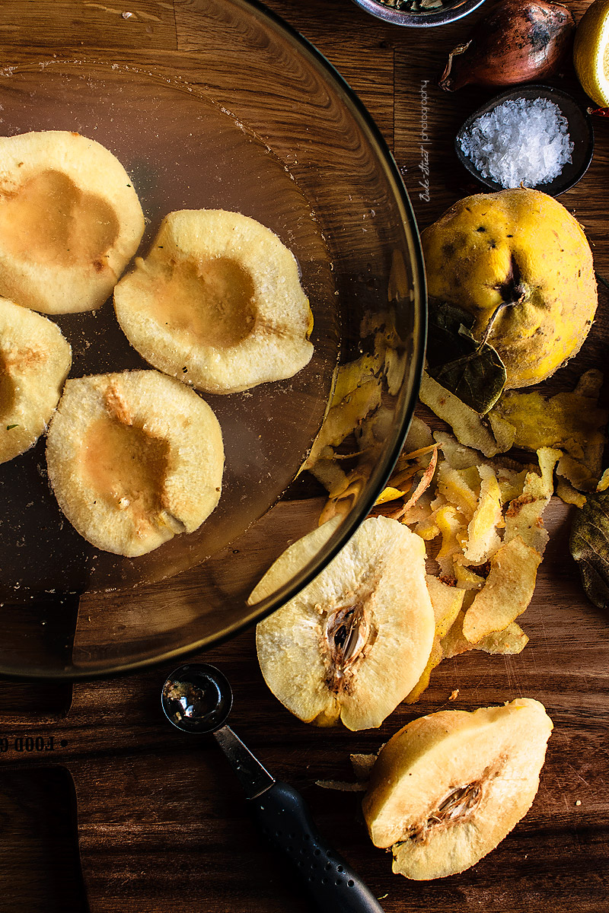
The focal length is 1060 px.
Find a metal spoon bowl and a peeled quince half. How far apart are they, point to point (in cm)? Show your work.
Metal spoon bowl: pixel (196, 698), depth ~ 45.8 cm
Peeled quince half: pixel (351, 628), depth ~ 46.1 cm
Difference across the image ~ 7.4 cm
Depth difference = 46.1 - 45.8 = 0.3 cm
Total distance = sqrt(difference across the image**2 + depth difference**2) = sqrt(7.4**2 + 0.3**2) = 7.4 cm
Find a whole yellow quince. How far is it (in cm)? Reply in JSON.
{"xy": [515, 277], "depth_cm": 42.7}
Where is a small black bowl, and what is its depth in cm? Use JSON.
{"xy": [575, 135], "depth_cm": 47.2}
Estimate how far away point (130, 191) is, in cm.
45.1
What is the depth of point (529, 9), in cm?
45.3
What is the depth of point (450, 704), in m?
0.48
